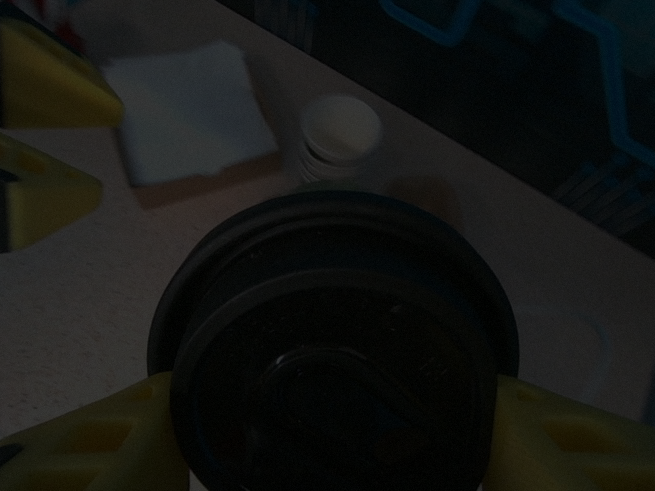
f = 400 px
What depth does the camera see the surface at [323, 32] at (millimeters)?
683 mm.
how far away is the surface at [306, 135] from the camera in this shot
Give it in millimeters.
439 mm.
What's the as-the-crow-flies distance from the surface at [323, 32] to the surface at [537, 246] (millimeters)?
497 mm.
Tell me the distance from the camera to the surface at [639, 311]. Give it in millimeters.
601 mm.
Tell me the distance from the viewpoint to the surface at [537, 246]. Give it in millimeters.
626 mm.
